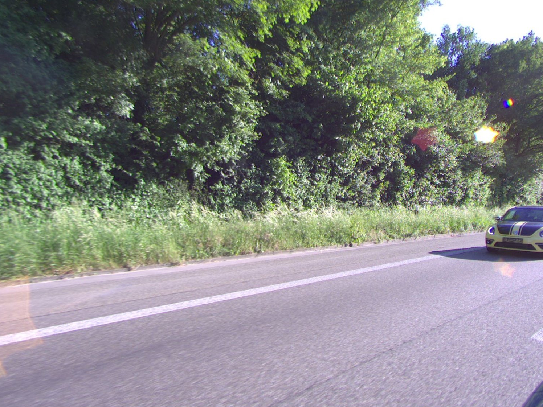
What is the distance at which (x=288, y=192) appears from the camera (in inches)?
572

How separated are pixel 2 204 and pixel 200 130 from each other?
5995 mm

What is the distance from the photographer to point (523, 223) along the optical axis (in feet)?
35.5

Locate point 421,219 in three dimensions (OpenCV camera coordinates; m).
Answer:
(7.04, 0.71, 17.04)

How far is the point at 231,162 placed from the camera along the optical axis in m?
13.9

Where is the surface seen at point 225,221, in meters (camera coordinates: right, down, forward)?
(-1.34, 0.49, 10.50)

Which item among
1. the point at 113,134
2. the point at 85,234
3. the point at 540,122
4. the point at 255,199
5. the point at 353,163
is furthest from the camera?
the point at 540,122

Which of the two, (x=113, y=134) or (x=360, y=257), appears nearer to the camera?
(x=360, y=257)

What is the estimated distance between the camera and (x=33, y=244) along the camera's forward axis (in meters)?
6.84

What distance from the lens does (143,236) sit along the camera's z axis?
8.48 meters

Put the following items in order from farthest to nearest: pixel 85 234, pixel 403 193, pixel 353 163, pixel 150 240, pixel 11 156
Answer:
1. pixel 403 193
2. pixel 353 163
3. pixel 11 156
4. pixel 150 240
5. pixel 85 234

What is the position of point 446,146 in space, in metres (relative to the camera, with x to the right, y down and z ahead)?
(11.46, -3.60, 23.65)

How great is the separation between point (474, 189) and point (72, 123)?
26.4 meters

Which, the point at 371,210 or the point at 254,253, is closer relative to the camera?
the point at 254,253

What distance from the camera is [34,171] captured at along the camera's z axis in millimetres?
9393

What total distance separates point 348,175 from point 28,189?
14.2 meters

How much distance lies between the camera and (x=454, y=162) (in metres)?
23.8

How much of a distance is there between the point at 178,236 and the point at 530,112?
36782mm

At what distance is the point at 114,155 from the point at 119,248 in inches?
193

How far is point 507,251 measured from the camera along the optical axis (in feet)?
36.6

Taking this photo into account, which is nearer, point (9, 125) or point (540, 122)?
point (9, 125)

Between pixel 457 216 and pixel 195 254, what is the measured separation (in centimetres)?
1563

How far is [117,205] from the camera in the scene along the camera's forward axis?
1087cm
